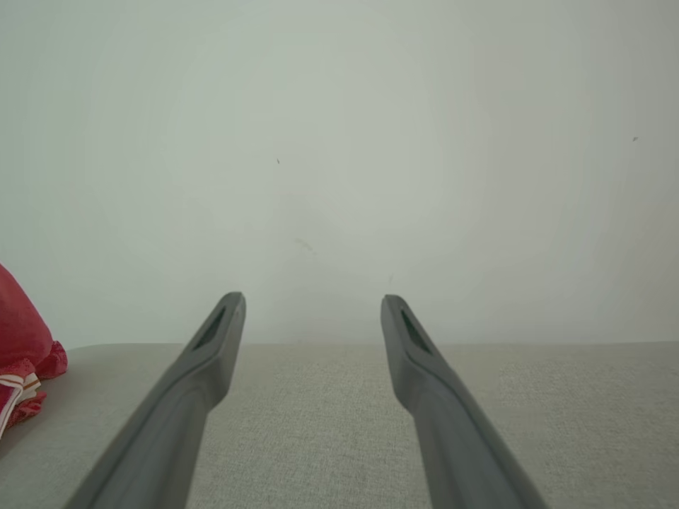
is point x=26, y=44 closer than 35cm to the camera no
Is point x=364, y=486 in front of point x=11, y=457, as seen from the camera? yes
How far is point x=211, y=211 away from point x=11, y=457? 50.2cm or so.
Is point x=566, y=251 or is point x=211, y=211 the farther one from the camera? Point x=211, y=211 is the more distant one.
